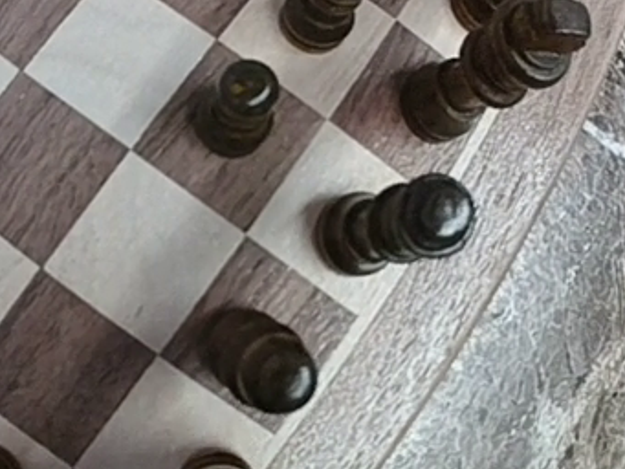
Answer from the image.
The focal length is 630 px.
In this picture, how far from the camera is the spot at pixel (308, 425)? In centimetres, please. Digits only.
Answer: 13.0
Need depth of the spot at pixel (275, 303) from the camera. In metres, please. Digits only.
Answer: 0.130
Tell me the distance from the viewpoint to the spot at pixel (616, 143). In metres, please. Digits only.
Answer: 0.184
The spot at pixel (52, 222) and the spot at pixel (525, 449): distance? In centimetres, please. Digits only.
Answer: 14.1
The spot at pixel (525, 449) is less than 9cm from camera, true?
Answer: no
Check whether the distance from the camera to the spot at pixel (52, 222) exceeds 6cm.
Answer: yes
